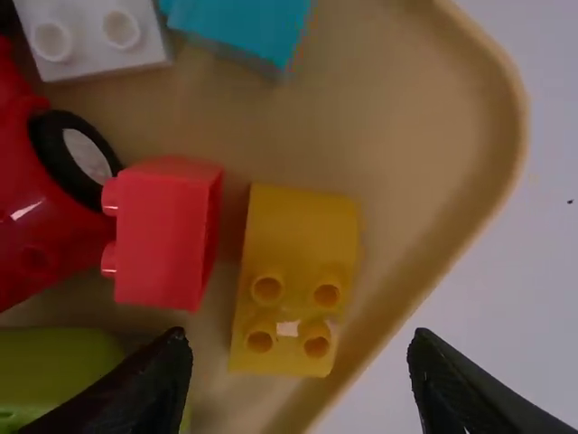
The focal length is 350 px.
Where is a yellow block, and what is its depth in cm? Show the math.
Pixel: (307, 227)
Edge pixels: (284, 374), (309, 190)
Size in the image = sqrt((309 - 284)^2 + (374 - 190)^2) = 186 px
Actual size ≈ 5.6 cm
Distance from the camera = focal length * actual size / size in the image = 350 * 5.6 / 186 = 10.5 cm
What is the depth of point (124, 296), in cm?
8.2
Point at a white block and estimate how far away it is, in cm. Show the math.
Pixel: (136, 56)
Edge pixels: (28, 41), (158, 22)
Size in the image = sqrt((158 - 28)^2 + (41 - 22)^2) = 131 px
Actual size ≈ 3.1 cm
Distance from the camera = focal length * actual size / size in the image = 350 * 3.1 / 131 = 8.3 cm
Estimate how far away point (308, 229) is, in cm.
9.6
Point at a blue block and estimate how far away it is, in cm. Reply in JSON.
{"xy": [239, 25], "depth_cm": 7.5}
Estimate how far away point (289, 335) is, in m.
0.101
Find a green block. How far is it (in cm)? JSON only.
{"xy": [54, 371], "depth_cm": 8.1}
